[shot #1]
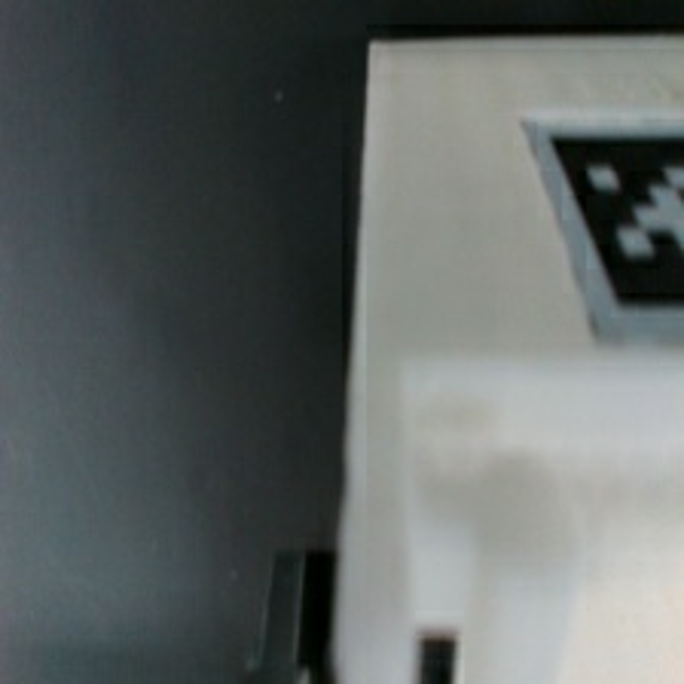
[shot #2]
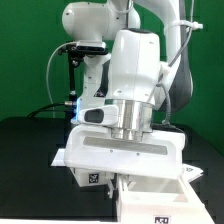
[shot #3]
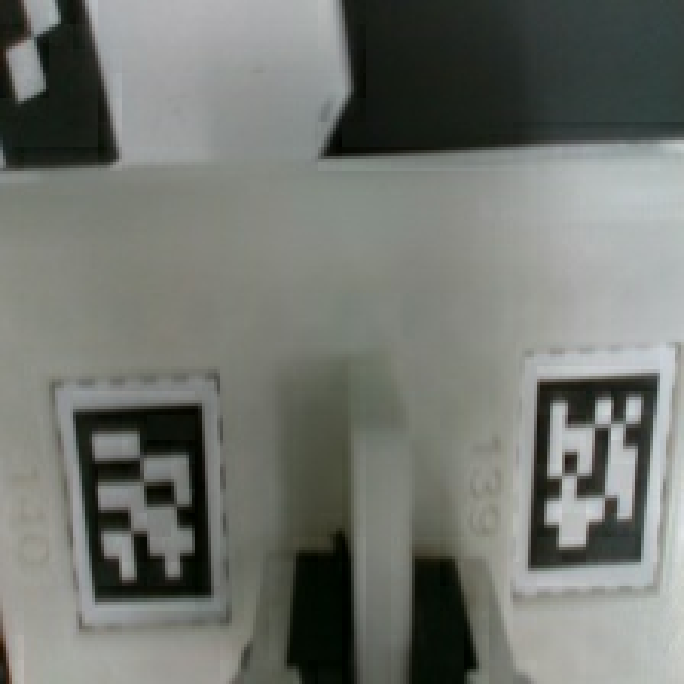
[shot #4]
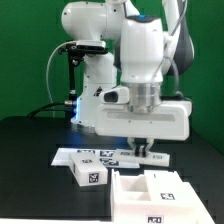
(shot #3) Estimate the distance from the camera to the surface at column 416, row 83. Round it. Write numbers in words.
eleven centimetres
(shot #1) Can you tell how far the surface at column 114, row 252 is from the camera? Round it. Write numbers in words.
nine centimetres
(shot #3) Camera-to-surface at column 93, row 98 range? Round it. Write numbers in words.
ten centimetres
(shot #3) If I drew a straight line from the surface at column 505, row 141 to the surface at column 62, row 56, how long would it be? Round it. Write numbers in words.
ten centimetres
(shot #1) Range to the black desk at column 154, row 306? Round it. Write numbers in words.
nine centimetres
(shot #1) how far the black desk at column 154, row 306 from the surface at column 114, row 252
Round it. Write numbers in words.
one centimetre
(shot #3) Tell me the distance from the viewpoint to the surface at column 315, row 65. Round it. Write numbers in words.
ten centimetres
